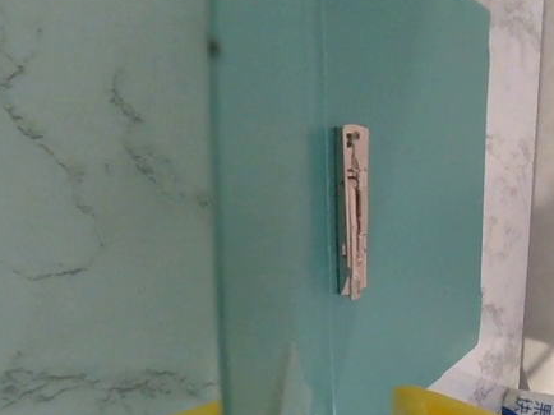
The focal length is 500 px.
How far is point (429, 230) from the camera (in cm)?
37.9
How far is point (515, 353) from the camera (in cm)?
60.3
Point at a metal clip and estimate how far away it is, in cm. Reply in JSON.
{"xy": [352, 151], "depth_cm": 27.8}
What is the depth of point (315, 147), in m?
0.265
